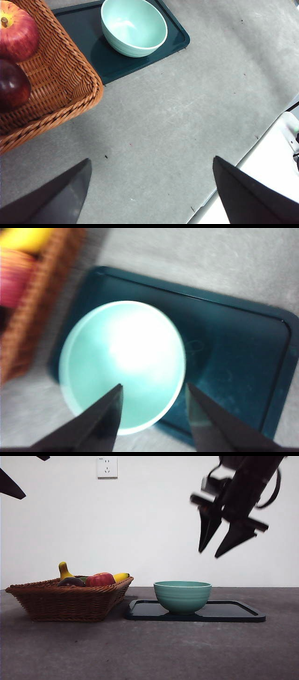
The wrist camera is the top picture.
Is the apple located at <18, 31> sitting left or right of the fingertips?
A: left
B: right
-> A
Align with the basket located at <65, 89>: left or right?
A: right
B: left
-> B
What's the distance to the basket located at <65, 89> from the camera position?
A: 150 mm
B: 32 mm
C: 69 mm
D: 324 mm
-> D
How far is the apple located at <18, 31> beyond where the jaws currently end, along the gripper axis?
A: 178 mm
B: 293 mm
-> A
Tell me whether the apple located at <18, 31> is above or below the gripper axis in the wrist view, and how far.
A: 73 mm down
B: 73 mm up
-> B
